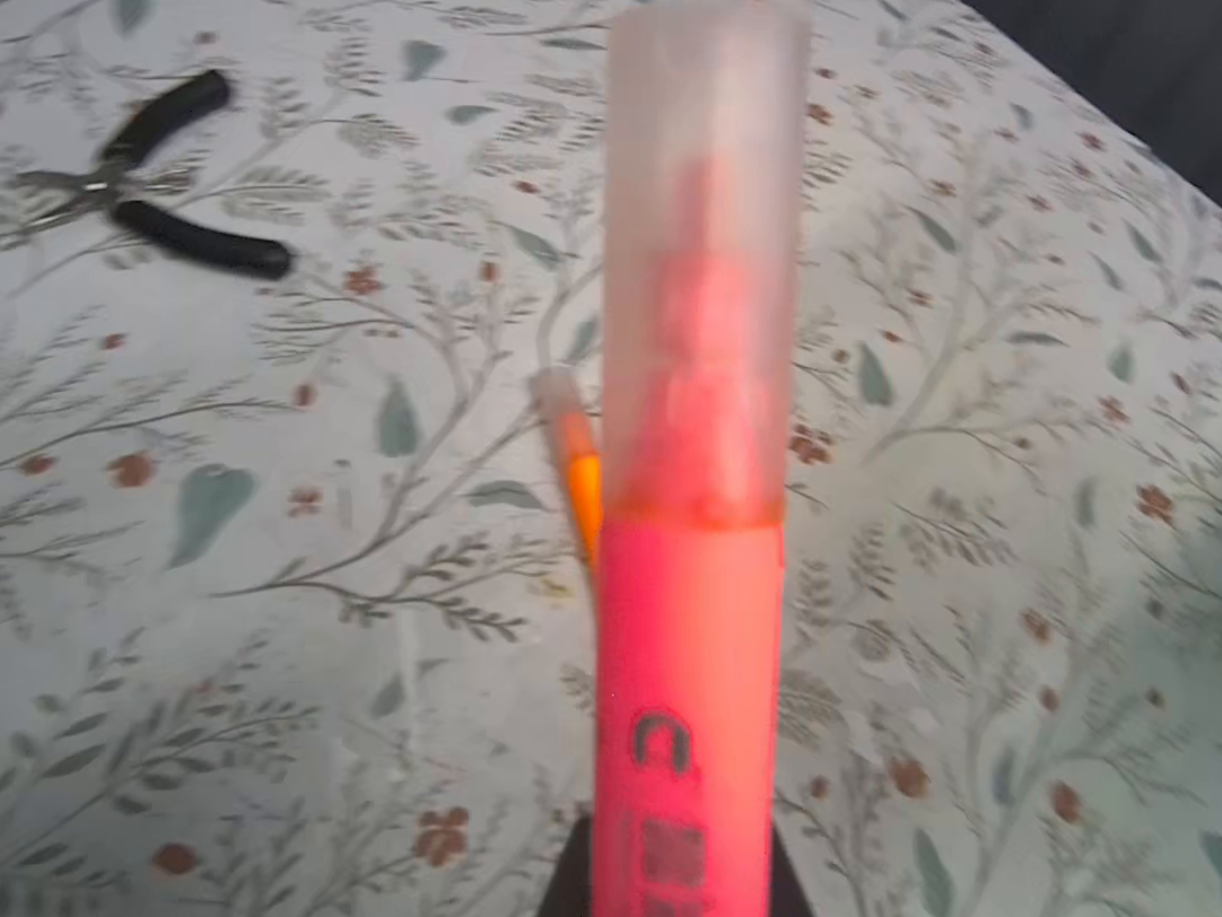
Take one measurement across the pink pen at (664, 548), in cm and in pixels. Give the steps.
Actual size ≈ 1.4 cm
Endpoints: (600, 547), (783, 550)
Size in the image = sqrt((783 - 600)^2 + (550 - 547)^2) = 183 px
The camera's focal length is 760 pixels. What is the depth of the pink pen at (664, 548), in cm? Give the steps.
Depth = focal length * actual size / size in the image = 760 * 1.4 / 183 = 5.8 cm
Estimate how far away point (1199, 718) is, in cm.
28.4
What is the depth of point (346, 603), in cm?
22.7
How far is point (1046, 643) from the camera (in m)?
0.283
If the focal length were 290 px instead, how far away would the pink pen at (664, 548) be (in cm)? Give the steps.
Depth = focal length * actual size / size in the image = 290 * 1.4 / 183 = 2.2 cm
